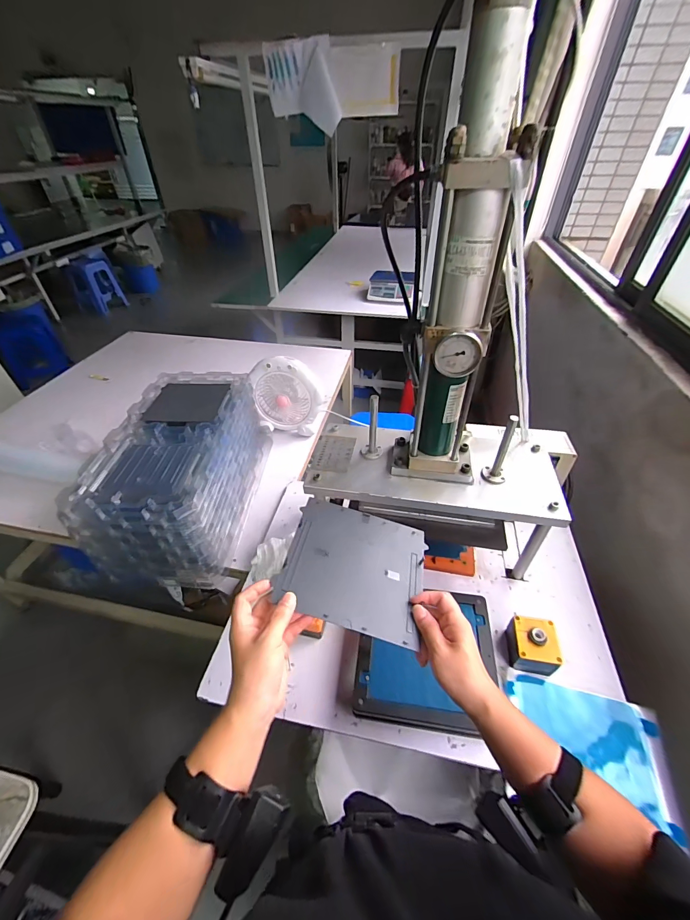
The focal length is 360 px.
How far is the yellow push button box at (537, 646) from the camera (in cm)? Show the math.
Edges: (534, 617), (534, 674)
Physical size ≈ 10.6 cm
Apparent size = 674 − 617 = 57 px
Depth = focal length × physical size / apparent size = 360 × 10.6 / 57 = 66.9 cm
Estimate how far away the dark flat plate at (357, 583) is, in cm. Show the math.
Edges: (289, 549), (421, 591)
Physical size ≈ 19.1 cm
Apparent size = √((421 − 289)² + (591 − 549)²) = 139 px
Depth = focal length × physical size / apparent size = 360 × 19.1 / 139 = 49.5 cm
